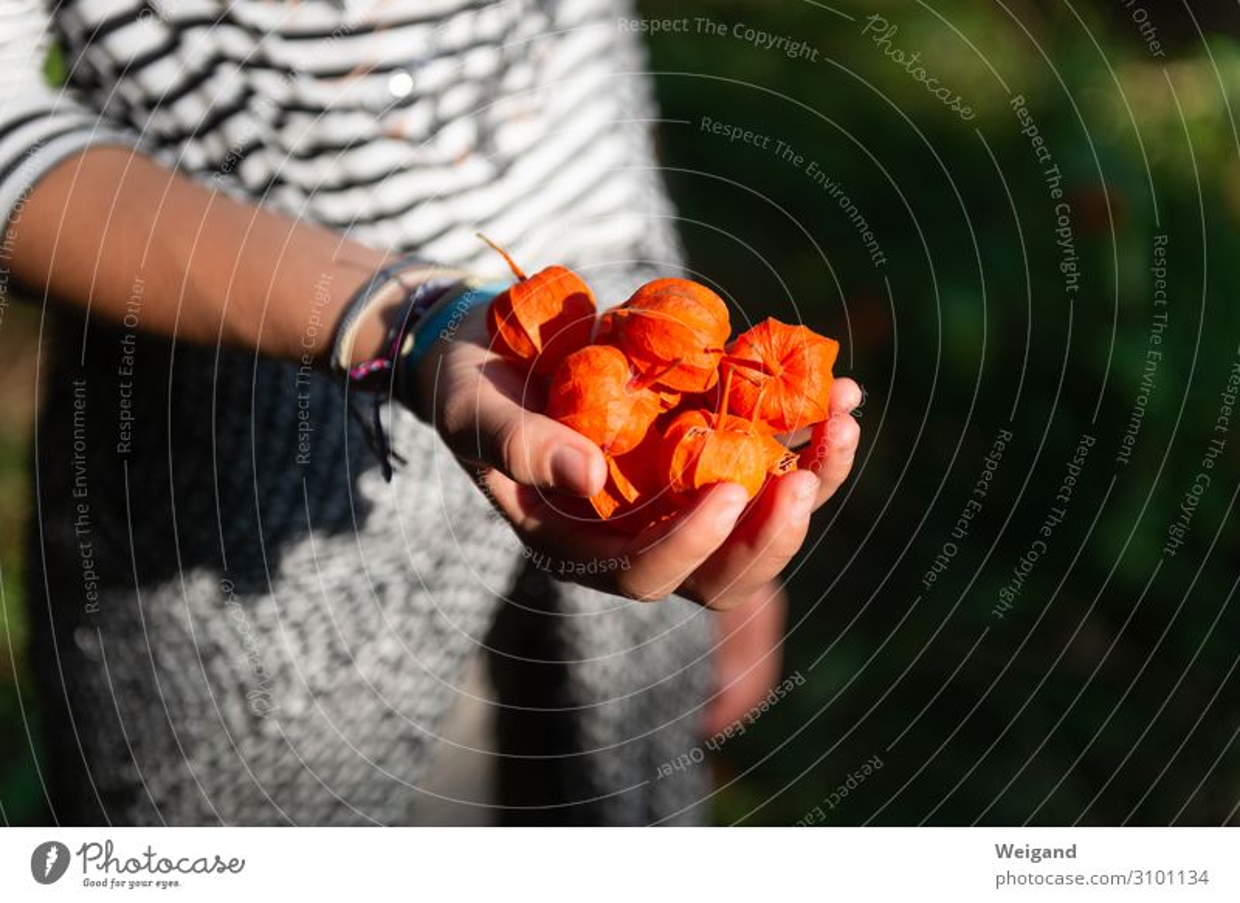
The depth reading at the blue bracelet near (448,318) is 0.55 m.
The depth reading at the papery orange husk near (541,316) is 0.53 m.
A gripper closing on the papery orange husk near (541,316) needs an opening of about 0.03 m.
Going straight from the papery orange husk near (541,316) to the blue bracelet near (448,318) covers 0.04 m.
